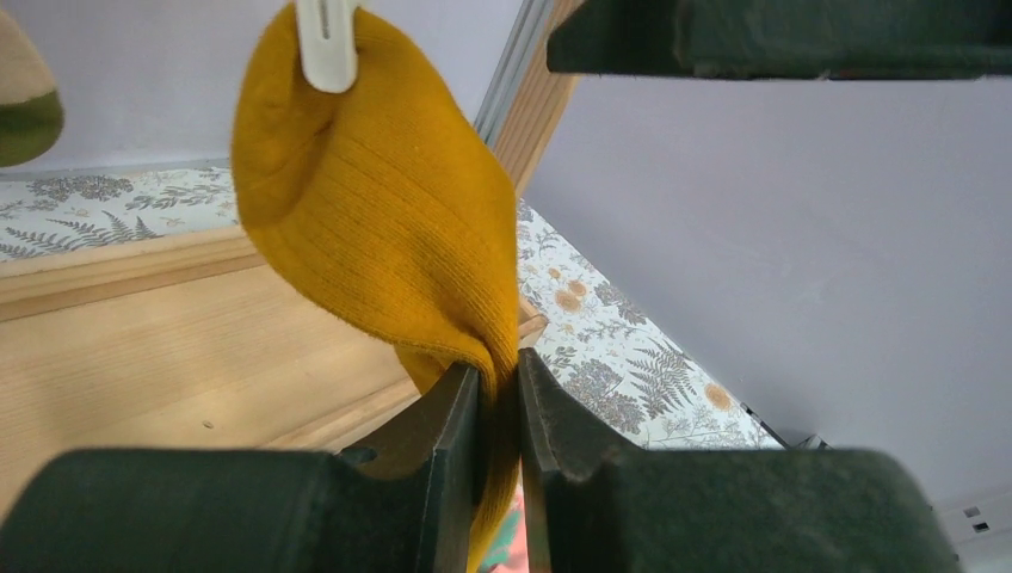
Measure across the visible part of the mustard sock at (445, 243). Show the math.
Real size ≈ 5.4 cm
Opposite edges: (337, 316), (513, 199)
Size in pixels = √((513 − 337)² + (316 − 199)²) = 211 px
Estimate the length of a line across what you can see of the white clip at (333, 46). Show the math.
Real size ≈ 1.4 cm
Opposite edges: (300, 46), (353, 46)
Size in pixels = 353 − 300 = 53 px
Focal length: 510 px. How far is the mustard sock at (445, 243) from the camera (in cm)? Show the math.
Distance = focal length × real size ÷ size in pixels = 510 × 5.4 ÷ 211 = 13.1 cm
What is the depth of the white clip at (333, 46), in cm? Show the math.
Distance = focal length × real size ÷ size in pixels = 510 × 1.4 ÷ 53 = 13.5 cm
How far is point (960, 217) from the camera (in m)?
0.56
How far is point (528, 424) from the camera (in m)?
0.09
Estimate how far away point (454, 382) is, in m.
0.11
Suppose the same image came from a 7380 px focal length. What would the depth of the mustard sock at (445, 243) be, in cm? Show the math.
Distance = focal length × real size ÷ size in pixels = 7380 × 5.4 ÷ 211 = 188.9 cm
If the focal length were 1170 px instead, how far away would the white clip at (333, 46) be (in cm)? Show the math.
Distance = focal length × real size ÷ size in pixels = 1170 × 1.4 ÷ 53 = 30.9 cm
